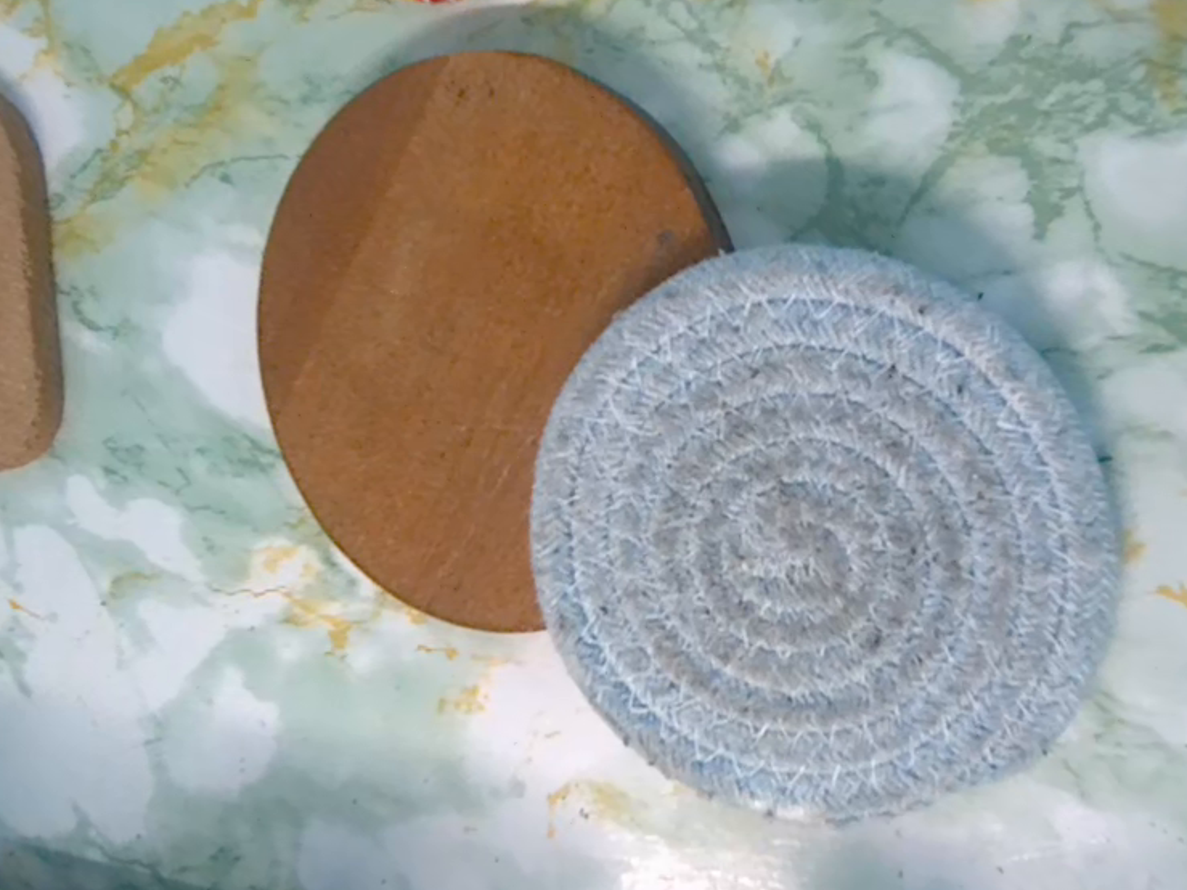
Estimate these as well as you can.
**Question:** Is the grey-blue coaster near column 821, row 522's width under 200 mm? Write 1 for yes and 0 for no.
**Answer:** 1

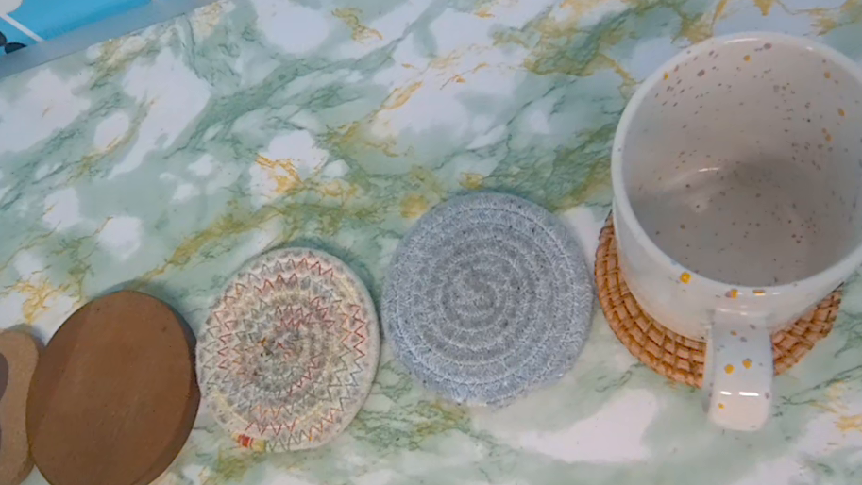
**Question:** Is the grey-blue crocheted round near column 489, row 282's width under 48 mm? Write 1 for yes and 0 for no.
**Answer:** 0

